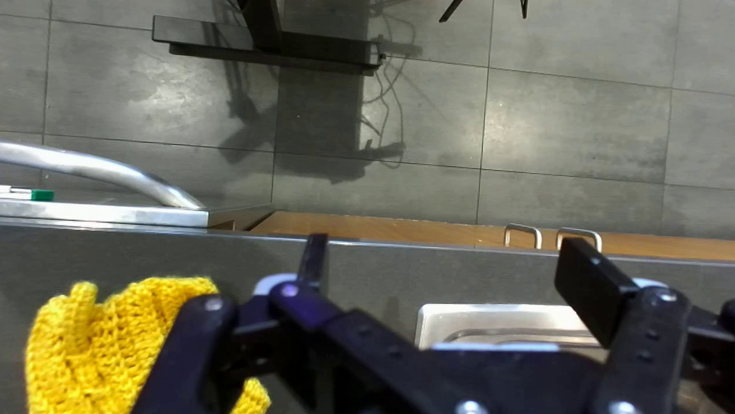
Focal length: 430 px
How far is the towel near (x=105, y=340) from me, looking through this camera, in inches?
It's 11.8 in away.

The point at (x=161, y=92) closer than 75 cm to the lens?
No

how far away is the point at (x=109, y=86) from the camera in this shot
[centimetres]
It's about 116.7 cm away.

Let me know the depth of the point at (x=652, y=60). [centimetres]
Somewhere near 133.7 cm.

